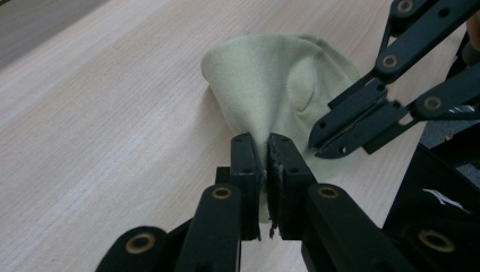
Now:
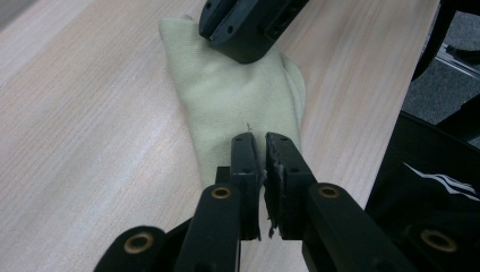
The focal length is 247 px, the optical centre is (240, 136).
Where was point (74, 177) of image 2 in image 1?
[167, 132]
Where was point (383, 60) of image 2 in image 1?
[415, 79]
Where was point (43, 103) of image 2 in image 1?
[142, 66]
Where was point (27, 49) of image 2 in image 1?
[131, 18]
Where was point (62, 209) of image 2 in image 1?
[156, 157]
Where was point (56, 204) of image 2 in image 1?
[151, 152]
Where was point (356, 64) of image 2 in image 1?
hidden
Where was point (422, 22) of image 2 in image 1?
[447, 54]
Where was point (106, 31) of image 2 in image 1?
[197, 15]
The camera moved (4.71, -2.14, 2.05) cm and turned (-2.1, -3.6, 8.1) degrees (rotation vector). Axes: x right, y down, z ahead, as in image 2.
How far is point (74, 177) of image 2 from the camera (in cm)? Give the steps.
Match in image 1: (167, 132)
Lens distortion: small
With the camera's turn undone = (167, 132) rotated by (2.1, 3.6, -8.1) degrees = (183, 132)
Disparity in x = 183 - 74 = 109 px
Pixels from centre = 183 - 240 = -57 px
Depth = (focal length * move right - pixels from centre * move ahead) / disparity = (247 * 4.71 - (-57) * 2.05) / 109 = (1163.37 - (-116.85)) / 109 = 1280.22 / 109 = 11.7 cm
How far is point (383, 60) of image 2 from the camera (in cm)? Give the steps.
Match in image 1: (415, 79)
Lens distortion: small
With the camera's turn undone = (415, 79) rotated by (2.1, 3.6, -8.1) degrees = (430, 40)
Disparity in x = 430 - 383 = 47 px
Pixels from centre = 430 - 240 = 190 px
Depth = (focal length * move right - pixels from centre * move ahead) / disparity = (247 * 4.71 - 190 * 2.05) / 47 = (1163.37 - 389.5) / 47 = 773.87 / 47 = 16.5 cm
